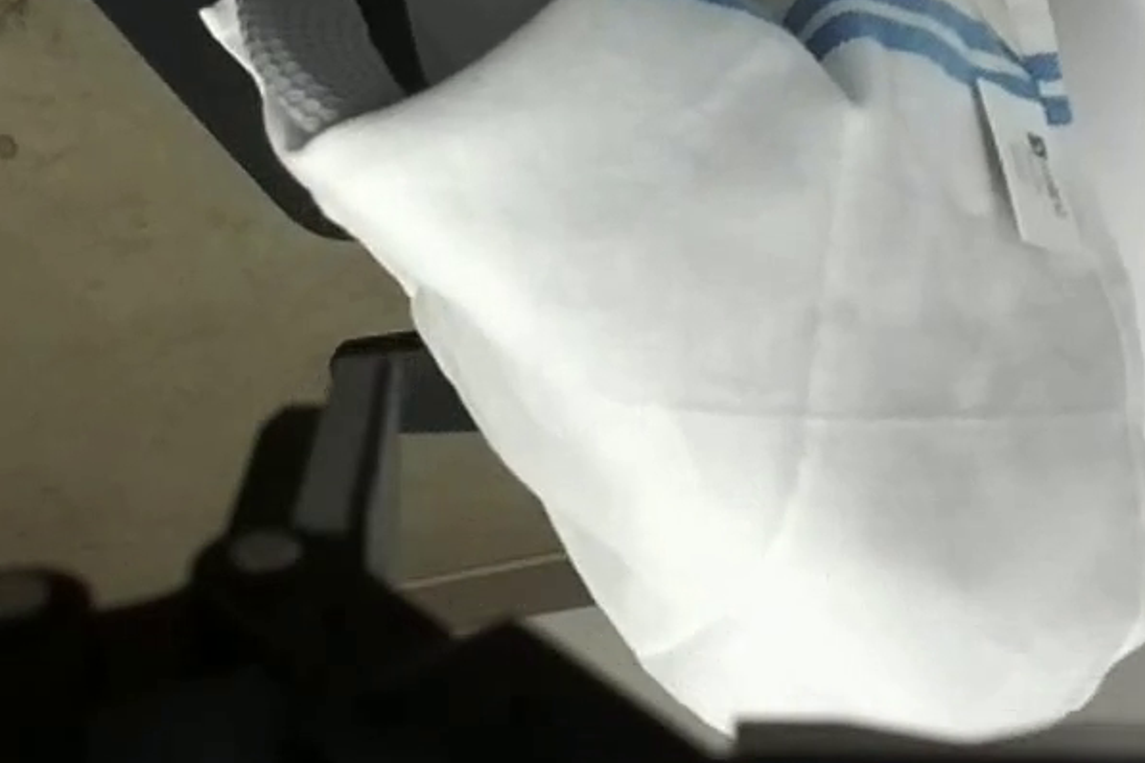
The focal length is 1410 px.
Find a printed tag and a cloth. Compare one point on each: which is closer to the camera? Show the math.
Printed tag: at (1017, 119), depth ~ 37.8 cm
Cloth: at (693, 209), depth ~ 32.4 cm
Depths: 32.4 < 37.8
Answer: cloth
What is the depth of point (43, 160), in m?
1.78
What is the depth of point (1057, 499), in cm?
33.0
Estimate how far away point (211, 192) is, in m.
1.79
